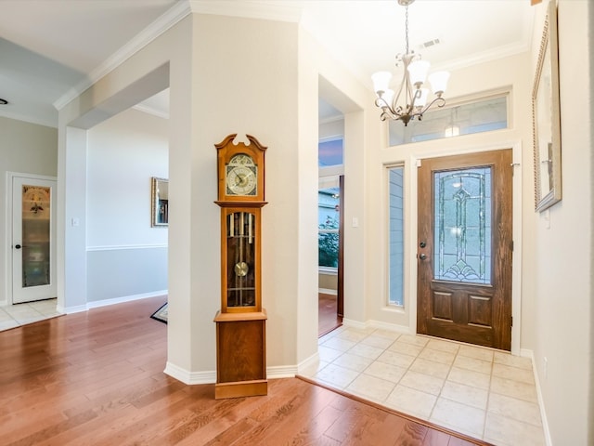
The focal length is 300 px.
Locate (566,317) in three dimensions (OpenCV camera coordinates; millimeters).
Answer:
(1168, 408, 1280)

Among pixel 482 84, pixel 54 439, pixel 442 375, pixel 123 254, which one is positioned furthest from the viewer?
pixel 123 254

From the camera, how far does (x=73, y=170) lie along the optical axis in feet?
13.7

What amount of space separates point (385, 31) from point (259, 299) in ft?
8.61

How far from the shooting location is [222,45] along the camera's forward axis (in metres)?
2.35

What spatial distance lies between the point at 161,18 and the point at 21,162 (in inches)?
157

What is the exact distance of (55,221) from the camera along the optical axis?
16.7 feet

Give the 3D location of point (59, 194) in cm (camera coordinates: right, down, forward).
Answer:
(-338, -40, 421)

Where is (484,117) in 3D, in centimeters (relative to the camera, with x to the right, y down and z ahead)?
(197, -110, 310)

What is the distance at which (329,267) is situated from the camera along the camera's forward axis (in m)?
5.71

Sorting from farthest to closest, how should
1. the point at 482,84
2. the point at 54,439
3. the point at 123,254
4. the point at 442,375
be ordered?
the point at 123,254, the point at 482,84, the point at 442,375, the point at 54,439

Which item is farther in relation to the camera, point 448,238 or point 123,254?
point 123,254

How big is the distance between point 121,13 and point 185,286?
2365mm

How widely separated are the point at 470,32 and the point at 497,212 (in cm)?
171

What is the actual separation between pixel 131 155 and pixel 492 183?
504 cm

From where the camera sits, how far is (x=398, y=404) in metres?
2.03

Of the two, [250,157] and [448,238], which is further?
[448,238]

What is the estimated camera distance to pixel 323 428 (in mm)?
1788

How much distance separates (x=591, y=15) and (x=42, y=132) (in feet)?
21.8

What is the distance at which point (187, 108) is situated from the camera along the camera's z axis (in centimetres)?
233

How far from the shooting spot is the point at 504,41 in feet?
9.29

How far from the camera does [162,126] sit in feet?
17.0

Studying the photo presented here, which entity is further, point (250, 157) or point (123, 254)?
point (123, 254)
